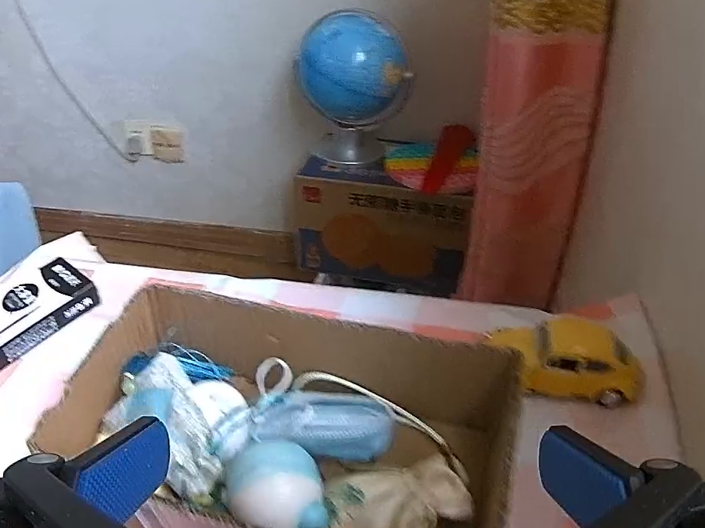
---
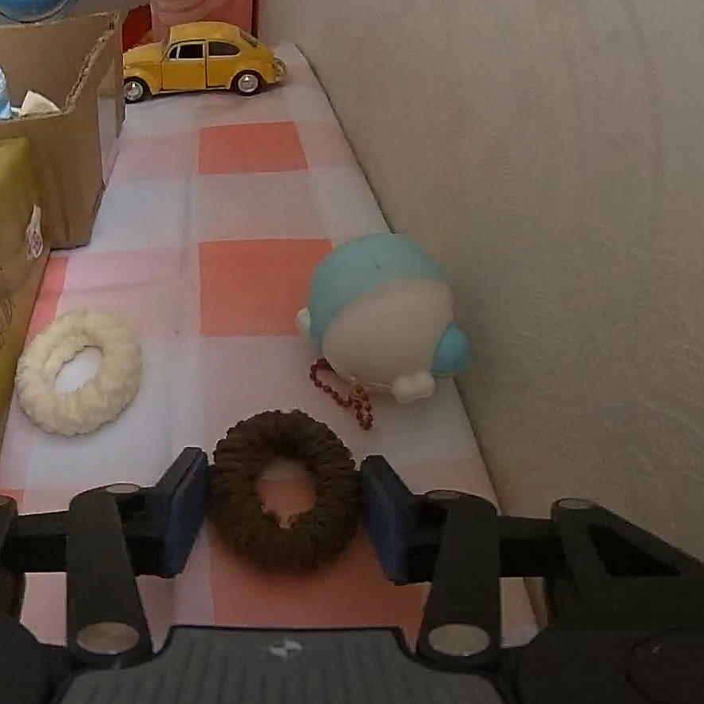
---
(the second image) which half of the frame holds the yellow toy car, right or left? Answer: left
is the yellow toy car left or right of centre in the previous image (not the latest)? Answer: right
